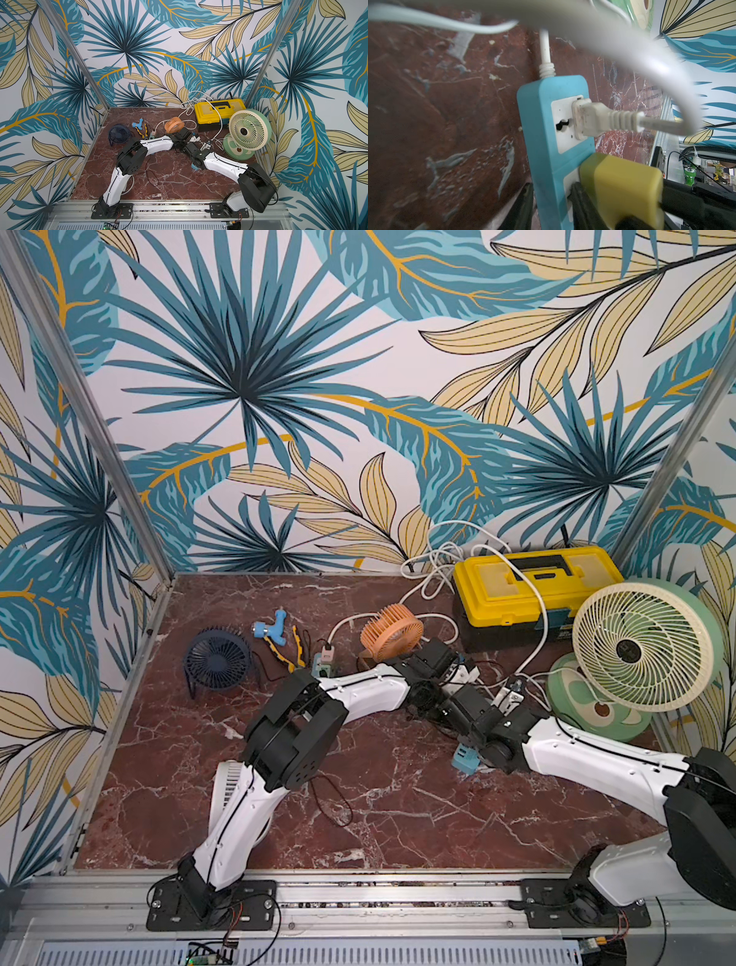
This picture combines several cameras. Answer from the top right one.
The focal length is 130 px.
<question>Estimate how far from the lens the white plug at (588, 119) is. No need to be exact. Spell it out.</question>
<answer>Ninety millimetres.</answer>
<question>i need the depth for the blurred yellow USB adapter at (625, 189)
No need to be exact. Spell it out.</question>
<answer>Seventy-two millimetres.</answer>
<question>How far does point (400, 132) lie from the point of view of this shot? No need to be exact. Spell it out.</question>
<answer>Sixty-two millimetres.</answer>
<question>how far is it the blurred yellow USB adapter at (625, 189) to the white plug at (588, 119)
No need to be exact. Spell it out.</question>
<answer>Forty-three millimetres.</answer>
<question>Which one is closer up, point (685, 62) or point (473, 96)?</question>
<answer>Point (473, 96).</answer>
